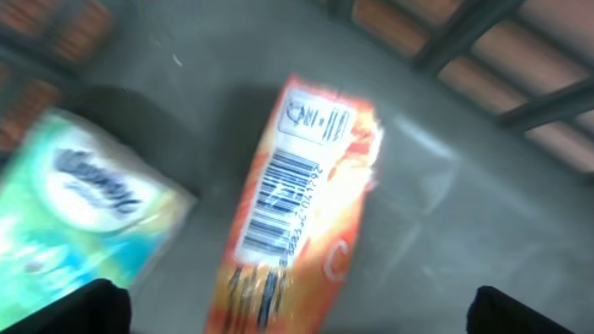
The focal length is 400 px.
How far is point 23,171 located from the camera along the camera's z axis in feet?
0.40

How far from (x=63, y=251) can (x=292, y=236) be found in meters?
0.08

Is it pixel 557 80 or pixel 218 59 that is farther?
pixel 218 59

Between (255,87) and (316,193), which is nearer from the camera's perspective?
(316,193)

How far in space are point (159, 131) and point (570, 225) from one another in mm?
157

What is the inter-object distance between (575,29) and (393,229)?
0.09m

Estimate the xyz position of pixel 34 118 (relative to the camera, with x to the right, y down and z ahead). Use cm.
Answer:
(-8.5, -1.6, 12.7)

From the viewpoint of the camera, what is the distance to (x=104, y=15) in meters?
0.13

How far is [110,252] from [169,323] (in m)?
0.04

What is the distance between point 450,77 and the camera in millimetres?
130

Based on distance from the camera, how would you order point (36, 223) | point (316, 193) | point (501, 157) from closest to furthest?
point (316, 193) < point (36, 223) < point (501, 157)

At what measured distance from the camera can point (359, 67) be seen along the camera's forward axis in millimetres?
146

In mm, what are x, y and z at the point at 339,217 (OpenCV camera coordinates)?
(11, 13, 101)

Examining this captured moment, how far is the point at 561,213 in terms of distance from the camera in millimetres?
146

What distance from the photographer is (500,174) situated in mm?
147

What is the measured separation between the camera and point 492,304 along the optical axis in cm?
8.7

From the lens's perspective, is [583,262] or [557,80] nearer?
[557,80]

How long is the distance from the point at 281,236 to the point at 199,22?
3.68 inches

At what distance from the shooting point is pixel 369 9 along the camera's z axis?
12.4 cm

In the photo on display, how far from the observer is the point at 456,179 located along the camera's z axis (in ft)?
0.49

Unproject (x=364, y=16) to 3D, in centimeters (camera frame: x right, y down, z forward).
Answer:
(2.2, -4.9, 12.9)

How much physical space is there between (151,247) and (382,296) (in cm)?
8.5

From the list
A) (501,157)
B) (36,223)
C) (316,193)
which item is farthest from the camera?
(501,157)
